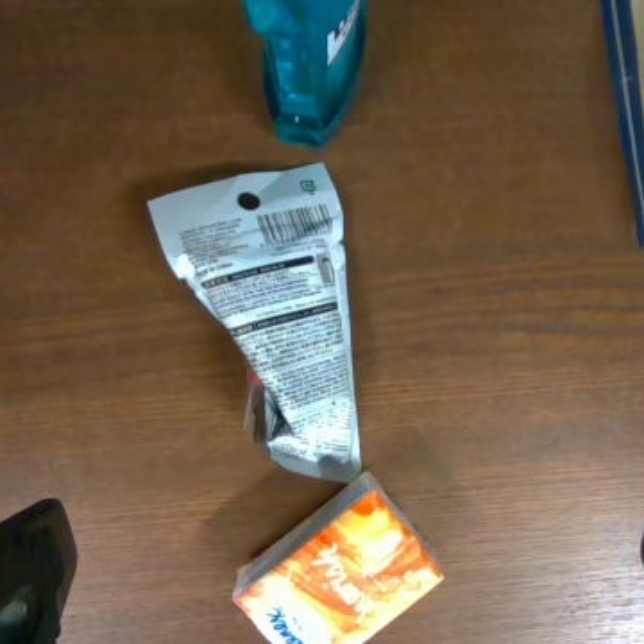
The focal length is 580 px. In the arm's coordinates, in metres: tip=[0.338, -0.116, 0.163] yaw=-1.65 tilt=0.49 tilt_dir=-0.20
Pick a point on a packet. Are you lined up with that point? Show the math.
Packet: at (251, 226)
Going straight down, the gripper lands at: (337, 414)
Gap right in the image ≈ -0.037 m
Gap up in the image ≈ 0.077 m
Image right, in the arm's axes = (cos(yaw), sin(yaw)) = (cos(-1.65), sin(-1.65)) = (-0.079, -0.997)
Image up, in the arm's axes = (-sin(yaw), cos(yaw)) = (0.997, -0.079)
Move = gap right × image right + gap up × image up = -0.037 × (-0.079, -0.997) + 0.077 × (0.997, -0.079) = (0.080, 0.031) m
Target = tip + move = (0.338, -0.116) + (0.080, 0.031) = (0.418, -0.085) m
Distance to move = √(0.080² + 0.031²) = 0.086 m
Lined up (within 0.02 m)? 0.086 ≥ 0.02, so no
